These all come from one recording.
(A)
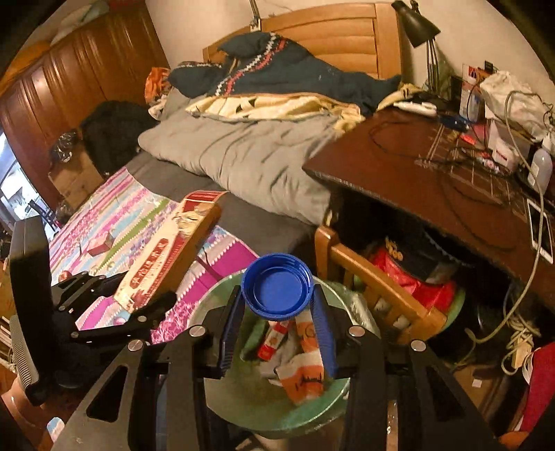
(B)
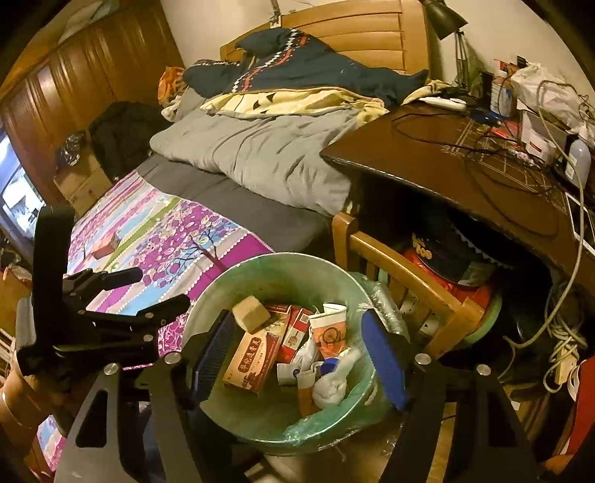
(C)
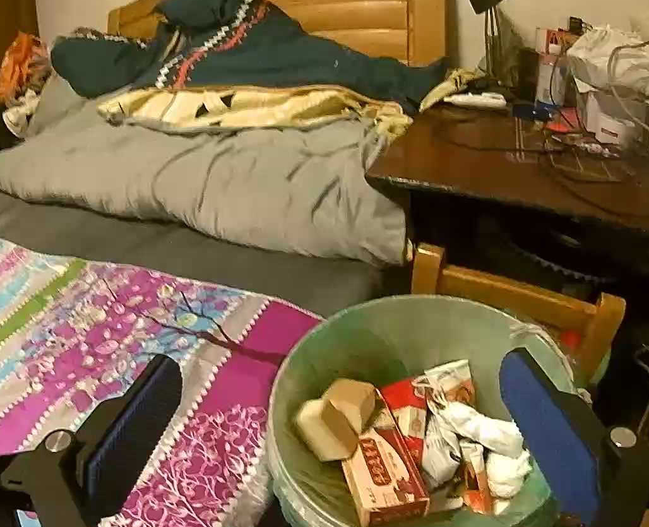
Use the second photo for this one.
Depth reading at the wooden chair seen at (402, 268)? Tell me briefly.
Somewhere near 27.8 cm.
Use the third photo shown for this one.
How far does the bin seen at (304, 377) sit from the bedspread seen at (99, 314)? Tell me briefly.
32.5 cm
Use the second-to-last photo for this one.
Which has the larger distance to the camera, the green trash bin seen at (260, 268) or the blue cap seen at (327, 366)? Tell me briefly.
Probably the green trash bin.
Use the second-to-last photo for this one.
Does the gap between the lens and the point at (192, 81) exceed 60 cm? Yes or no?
yes
